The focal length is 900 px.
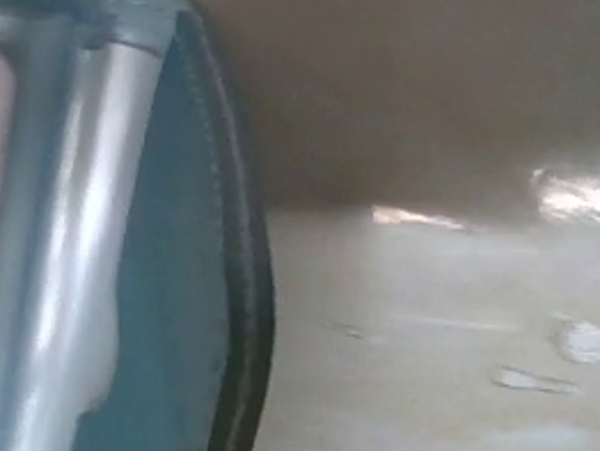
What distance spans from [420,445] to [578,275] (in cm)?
3.7

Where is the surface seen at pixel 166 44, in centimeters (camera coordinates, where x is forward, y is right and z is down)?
(11.4, -1.7, -2.3)

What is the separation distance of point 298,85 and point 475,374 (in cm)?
4.8

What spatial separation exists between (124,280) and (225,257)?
0.098 feet

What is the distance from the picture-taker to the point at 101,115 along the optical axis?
0.12 meters

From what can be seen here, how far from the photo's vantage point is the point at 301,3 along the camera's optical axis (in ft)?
0.36

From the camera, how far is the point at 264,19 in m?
0.11

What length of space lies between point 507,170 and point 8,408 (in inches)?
3.21

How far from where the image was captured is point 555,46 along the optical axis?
107mm

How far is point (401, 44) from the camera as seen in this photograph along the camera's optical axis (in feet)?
0.36

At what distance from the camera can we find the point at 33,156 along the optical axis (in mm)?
115

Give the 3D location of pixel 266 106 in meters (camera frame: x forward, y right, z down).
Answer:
(0.118, -0.004, -0.016)

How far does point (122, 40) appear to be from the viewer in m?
0.11

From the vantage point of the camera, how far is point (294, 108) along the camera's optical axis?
11.7 cm

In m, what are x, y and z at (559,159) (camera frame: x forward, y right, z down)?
(0.114, 0.032, -0.008)

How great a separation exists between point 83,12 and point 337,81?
3.4cm

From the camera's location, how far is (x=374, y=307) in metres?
0.13

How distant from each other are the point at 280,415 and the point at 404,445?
0.062 ft
